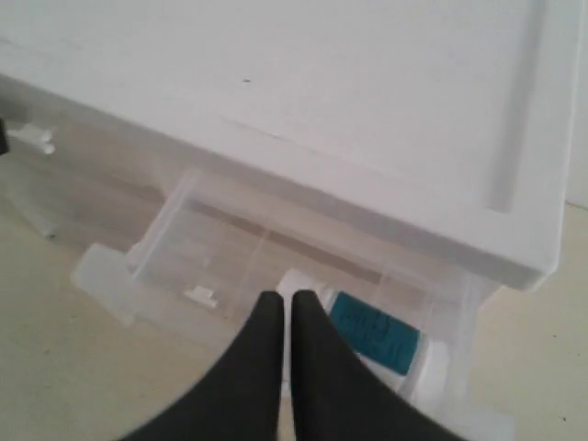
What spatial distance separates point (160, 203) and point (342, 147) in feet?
0.426

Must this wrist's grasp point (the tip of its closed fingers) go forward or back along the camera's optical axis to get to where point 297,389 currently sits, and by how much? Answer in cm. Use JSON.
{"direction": "back", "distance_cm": 3.1}

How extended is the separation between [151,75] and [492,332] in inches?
13.40

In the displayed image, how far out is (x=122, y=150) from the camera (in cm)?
24.5

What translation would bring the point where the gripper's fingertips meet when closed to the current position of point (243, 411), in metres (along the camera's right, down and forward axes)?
(-0.006, -0.002, -0.055)

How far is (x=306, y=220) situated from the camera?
23.0 centimetres

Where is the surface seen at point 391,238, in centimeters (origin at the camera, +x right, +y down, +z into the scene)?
(4.1, 1.5, 18.5)

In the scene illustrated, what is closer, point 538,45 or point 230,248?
point 538,45

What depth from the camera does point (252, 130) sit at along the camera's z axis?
0.649ft

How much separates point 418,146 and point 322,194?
0.164 feet

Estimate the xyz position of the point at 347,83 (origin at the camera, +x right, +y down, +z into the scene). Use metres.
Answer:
(0.027, -0.057, 0.219)

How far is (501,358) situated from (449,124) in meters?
0.259

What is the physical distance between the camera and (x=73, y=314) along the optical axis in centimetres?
39.4

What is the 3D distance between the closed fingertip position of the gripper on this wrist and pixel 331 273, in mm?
139

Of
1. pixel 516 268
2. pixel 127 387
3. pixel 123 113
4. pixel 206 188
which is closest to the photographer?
pixel 516 268

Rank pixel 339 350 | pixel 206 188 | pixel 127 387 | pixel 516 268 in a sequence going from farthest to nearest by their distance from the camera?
1. pixel 127 387
2. pixel 206 188
3. pixel 516 268
4. pixel 339 350

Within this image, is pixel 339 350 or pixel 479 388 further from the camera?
pixel 479 388

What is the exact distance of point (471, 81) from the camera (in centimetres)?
22.0

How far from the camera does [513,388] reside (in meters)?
0.365

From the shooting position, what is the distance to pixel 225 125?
0.653 feet

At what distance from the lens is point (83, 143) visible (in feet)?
0.855

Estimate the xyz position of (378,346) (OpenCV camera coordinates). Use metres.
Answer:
(0.036, 0.062, 0.193)

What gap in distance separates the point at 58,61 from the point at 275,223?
13.2 cm

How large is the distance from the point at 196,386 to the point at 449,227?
0.127 metres

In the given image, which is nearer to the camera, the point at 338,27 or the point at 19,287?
the point at 338,27

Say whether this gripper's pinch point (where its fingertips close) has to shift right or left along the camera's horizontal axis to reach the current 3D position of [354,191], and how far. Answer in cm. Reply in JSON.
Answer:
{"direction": "right", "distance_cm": 2.5}

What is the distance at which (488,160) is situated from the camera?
0.194 m
